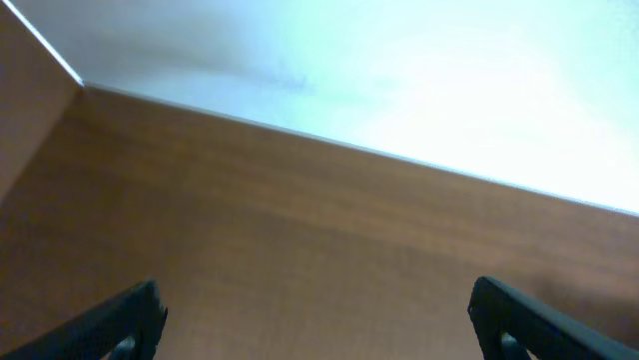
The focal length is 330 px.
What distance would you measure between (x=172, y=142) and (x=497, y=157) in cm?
53.6

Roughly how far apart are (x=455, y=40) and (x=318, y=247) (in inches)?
13.04

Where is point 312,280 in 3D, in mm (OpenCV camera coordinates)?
(-12, 147, 479)

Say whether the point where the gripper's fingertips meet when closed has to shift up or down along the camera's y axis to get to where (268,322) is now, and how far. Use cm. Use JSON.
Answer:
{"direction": "down", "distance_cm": 16.5}

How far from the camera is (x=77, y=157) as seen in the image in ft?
1.762

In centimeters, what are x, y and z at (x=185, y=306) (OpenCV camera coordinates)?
(-19.1, 17.7, 45.5)

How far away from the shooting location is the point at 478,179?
562 millimetres

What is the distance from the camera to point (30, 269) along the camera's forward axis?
46.3cm

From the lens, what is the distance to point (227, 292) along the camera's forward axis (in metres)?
0.466

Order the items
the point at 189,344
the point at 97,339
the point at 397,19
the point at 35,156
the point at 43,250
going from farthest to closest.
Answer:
the point at 35,156, the point at 43,250, the point at 189,344, the point at 397,19, the point at 97,339

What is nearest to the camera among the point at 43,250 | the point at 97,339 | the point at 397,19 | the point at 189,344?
the point at 97,339

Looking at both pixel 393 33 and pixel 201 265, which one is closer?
pixel 393 33

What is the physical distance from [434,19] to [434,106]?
13.4 centimetres

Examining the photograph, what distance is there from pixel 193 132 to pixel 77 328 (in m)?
0.545

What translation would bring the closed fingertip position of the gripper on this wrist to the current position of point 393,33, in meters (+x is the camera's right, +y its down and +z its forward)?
(0.080, -0.191, 0.251)

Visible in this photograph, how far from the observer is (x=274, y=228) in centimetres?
50.7

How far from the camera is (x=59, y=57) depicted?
53.9cm

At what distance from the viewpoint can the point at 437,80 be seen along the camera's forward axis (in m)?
0.392

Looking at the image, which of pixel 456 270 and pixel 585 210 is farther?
pixel 585 210

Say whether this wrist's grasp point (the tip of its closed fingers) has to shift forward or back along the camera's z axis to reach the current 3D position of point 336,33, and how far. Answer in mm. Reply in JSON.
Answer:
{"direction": "forward", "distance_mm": 268}

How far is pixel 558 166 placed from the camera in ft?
1.596

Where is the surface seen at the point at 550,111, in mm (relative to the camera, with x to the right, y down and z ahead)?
(281, -84, 392)

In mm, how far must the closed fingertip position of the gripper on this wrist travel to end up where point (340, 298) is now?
402

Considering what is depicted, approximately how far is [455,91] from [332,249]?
0.280 metres

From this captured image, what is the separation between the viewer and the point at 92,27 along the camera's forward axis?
0.451 m

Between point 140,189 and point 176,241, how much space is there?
110mm

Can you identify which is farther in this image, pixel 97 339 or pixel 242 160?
pixel 242 160
